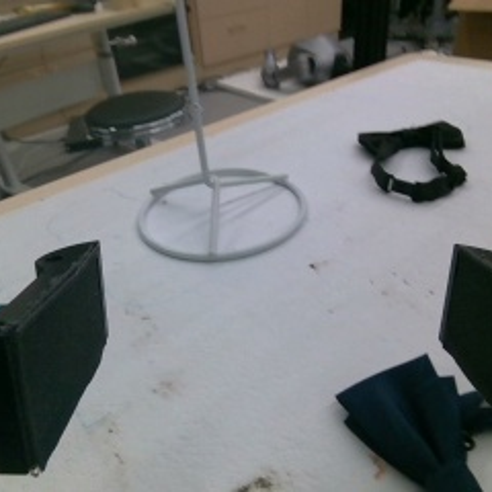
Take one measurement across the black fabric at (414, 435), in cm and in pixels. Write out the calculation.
Physical span: about 4.6 cm
Opposite edges: (392, 465), (454, 383)
Span in the image = sqrt((454 - 392)^2 + (465 - 383)^2) = 103 px
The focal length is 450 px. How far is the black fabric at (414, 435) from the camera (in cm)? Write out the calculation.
Distance from the camera = focal length * physical span / span in the image = 450 * 4.6 / 103 = 20.1 cm
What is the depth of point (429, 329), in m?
0.246
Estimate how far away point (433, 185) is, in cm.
34.9
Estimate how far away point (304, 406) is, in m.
0.214
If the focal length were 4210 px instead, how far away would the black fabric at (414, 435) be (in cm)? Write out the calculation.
Distance from the camera = focal length * physical span / span in the image = 4210 * 4.6 / 103 = 188.0 cm
